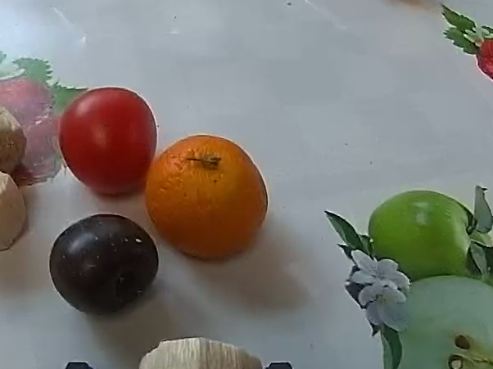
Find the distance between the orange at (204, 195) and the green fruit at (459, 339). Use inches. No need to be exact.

4 in.

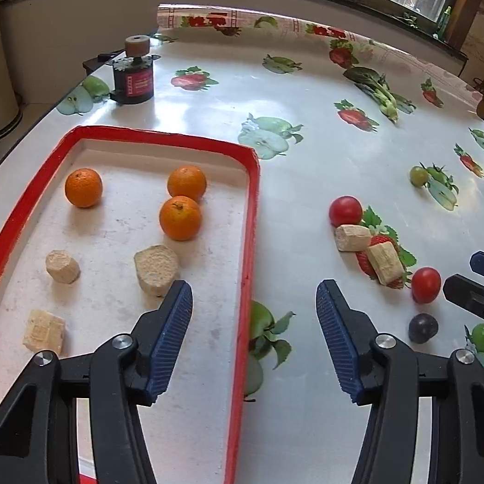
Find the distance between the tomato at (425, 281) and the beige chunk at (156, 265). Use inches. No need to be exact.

9 in.

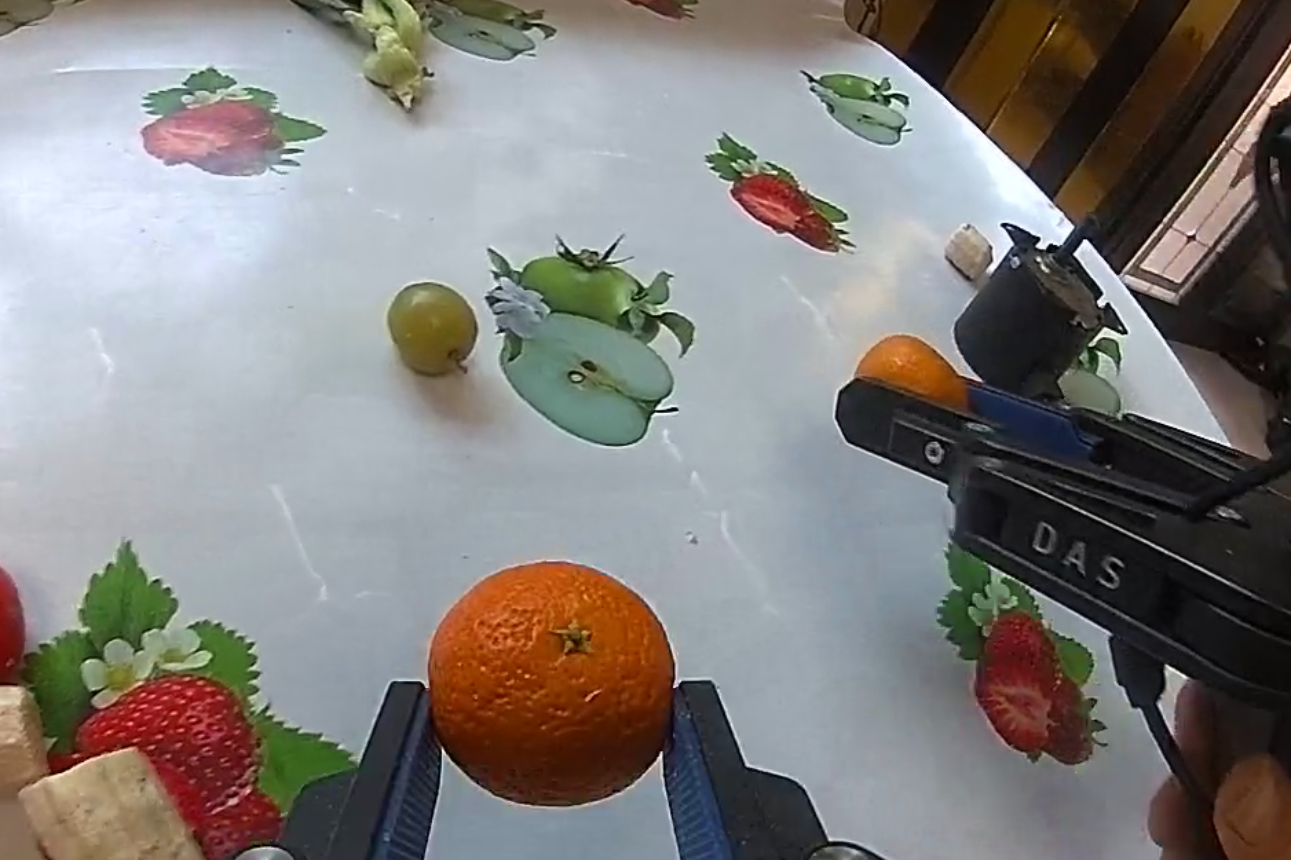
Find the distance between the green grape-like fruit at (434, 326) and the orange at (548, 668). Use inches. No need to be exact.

6 in.

